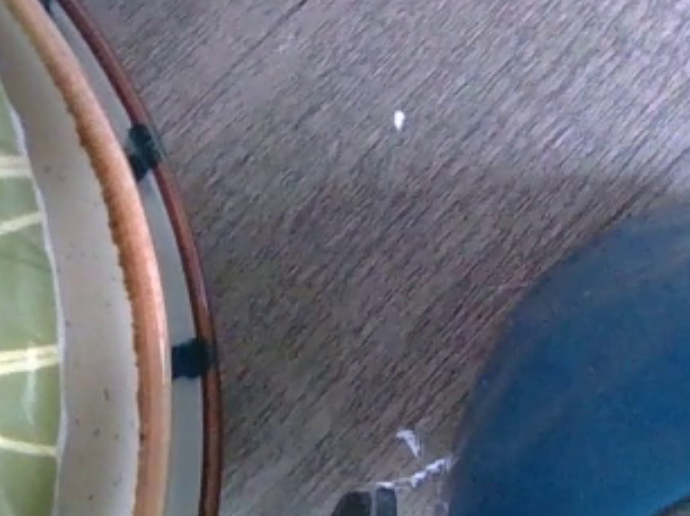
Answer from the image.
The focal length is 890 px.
[request] Looking at this photo, what's the depth of the spot at (118, 113)?
A. 0.221 m B. 0.429 m C. 0.114 m D. 0.059 m
[reply] C.
[request] Depth to the spot at (140, 98), please.
A. 0.143 m B. 0.094 m
[reply] A.
[request] how far away is the spot at (445, 314) from the camera in this shot
A. 0.017 m B. 0.143 m C. 0.071 m D. 0.035 m
[reply] B.
